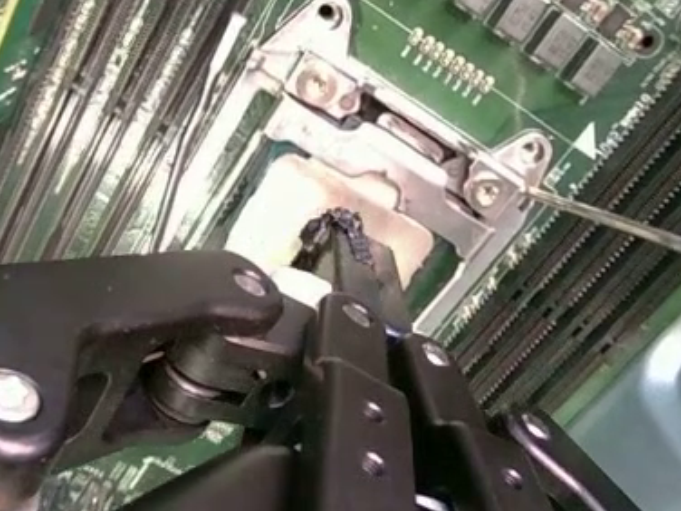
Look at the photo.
does point (66, 9) exceed 400 millimetres in distance from the camera
Answer yes or no.
no
Point (245, 415) is how far from the camera? Answer in a sentence.
Point (245, 415) sits 115 millimetres from the camera.
What's the camera depth reading for point (479, 316)? Answer in a sentence.
From where the picture was taken, point (479, 316) is about 189 millimetres away.
Which of point (192, 510) and point (573, 261) is at the greater distance from the camera? Answer in a sentence.
Measured from the camera, the farther of point (192, 510) and point (573, 261) is point (573, 261).
